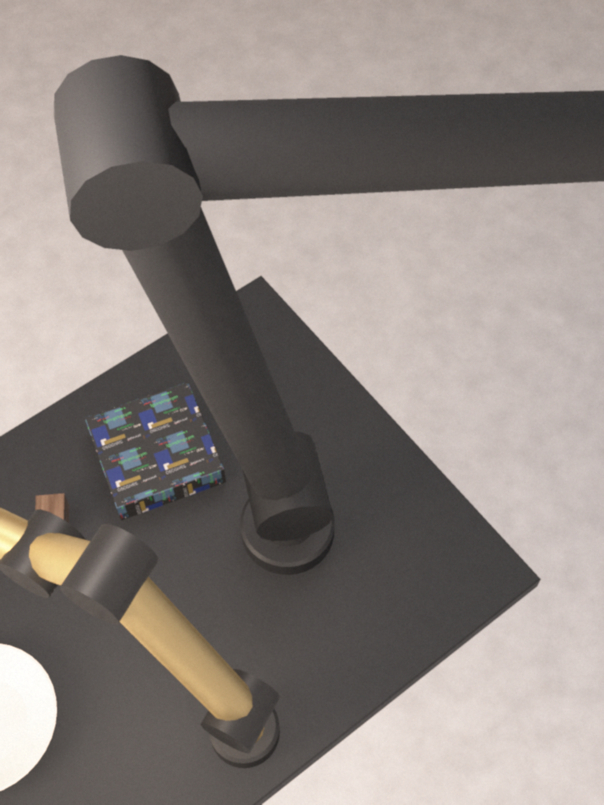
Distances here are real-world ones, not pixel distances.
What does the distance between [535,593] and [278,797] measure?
2.094 ft

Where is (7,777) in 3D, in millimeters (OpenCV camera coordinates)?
(-324, 414, 1221)

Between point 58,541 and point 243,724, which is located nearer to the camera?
point 58,541

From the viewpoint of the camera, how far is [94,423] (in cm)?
141.7

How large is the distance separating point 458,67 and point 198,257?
2.29 metres

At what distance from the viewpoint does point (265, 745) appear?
48.07 inches

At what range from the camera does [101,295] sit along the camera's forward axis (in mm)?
2571

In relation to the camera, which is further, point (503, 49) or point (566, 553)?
point (503, 49)

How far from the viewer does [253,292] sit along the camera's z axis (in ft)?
5.13

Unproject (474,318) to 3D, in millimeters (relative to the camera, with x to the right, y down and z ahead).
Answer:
(395, -191, 2533)

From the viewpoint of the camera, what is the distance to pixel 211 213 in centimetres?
268.8

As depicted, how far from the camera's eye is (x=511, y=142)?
791 millimetres

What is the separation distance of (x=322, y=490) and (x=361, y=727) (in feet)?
3.25

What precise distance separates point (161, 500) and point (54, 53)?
1.96m

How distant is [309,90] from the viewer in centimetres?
288.7

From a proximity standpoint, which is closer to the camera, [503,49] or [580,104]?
[580,104]

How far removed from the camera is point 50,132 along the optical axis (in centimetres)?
282.0
